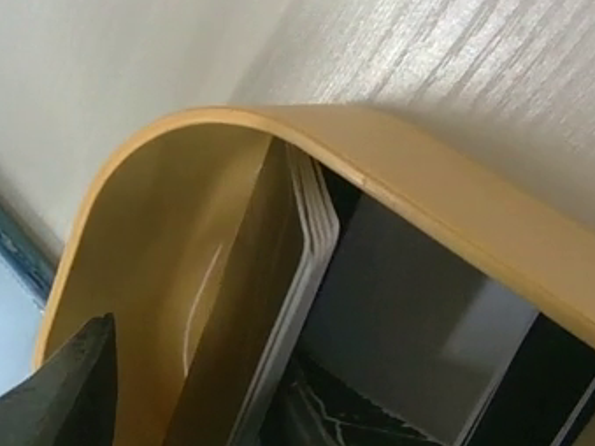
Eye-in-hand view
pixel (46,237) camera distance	0.210 metres
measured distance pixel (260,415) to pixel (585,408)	0.054 metres
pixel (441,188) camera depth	0.112 metres
